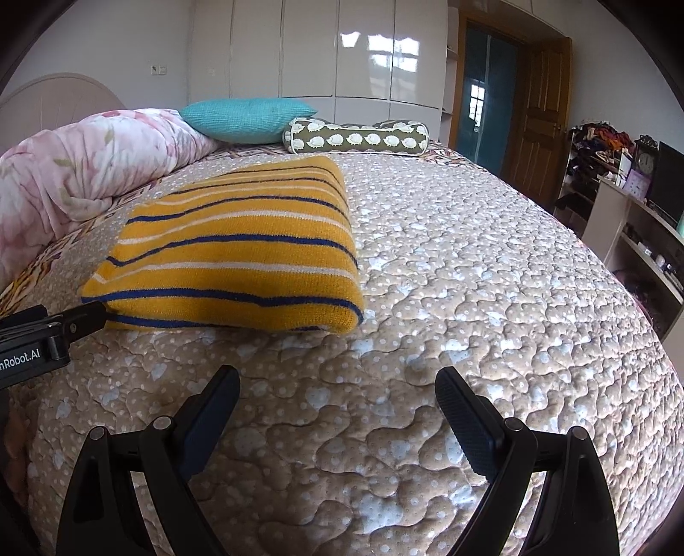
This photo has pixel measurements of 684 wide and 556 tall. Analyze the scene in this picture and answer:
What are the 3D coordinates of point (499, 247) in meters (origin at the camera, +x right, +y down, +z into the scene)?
(0.182, -0.053, 0.253)

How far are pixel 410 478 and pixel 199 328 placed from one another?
14.9 centimetres

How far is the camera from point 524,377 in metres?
0.128

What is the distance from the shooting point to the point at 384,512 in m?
0.078

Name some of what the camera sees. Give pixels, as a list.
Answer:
- desk (632, 213)
- wooden door (542, 110)

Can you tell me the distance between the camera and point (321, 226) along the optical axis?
0.162 meters

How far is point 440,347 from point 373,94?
7.035 feet

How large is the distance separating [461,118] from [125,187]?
3151 millimetres

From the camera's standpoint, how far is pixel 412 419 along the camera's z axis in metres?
0.112

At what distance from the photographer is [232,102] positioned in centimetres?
57.8

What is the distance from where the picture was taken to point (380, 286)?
18.9 cm

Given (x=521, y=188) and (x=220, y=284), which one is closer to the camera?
(x=220, y=284)

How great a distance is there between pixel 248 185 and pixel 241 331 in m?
0.122

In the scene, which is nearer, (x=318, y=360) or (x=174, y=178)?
(x=318, y=360)

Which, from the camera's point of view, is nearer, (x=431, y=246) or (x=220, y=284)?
(x=220, y=284)

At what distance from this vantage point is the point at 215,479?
0.275ft

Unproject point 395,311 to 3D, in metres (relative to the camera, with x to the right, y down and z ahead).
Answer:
(0.038, 0.011, 0.170)

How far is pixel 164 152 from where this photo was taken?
1.645 feet
